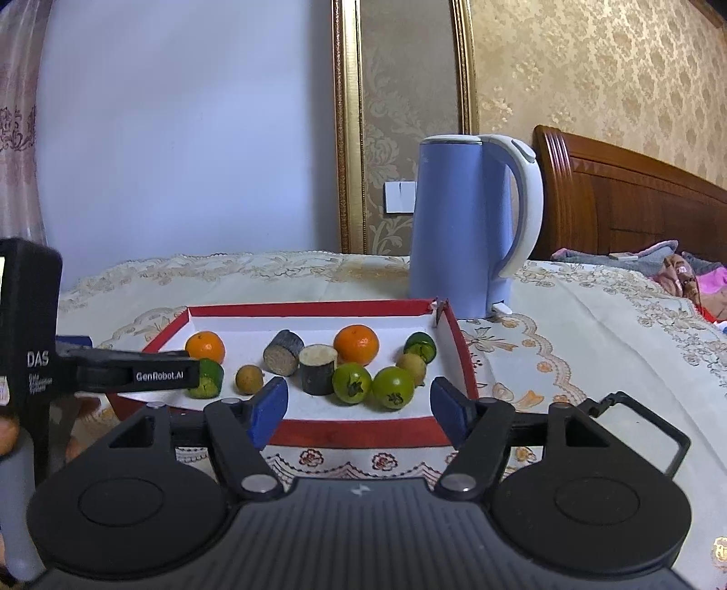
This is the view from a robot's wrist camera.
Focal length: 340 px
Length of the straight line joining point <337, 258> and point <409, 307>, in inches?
13.2 inches.
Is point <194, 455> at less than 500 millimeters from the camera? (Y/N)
Y.
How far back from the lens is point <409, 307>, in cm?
39.2 centimeters.
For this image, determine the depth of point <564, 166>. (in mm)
877 millimeters.
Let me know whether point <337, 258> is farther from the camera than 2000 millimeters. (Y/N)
N.
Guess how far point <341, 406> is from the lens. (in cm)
28.1 centimeters.
